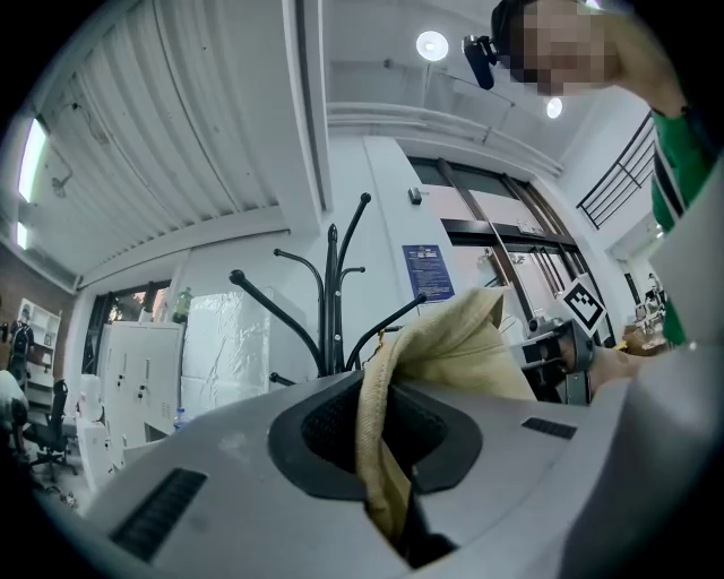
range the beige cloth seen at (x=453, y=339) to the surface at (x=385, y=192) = 174.0 cm
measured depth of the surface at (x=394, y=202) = 147.3 cm
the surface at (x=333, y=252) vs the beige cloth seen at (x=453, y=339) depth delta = 30.9 cm
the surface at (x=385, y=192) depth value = 153.9 cm
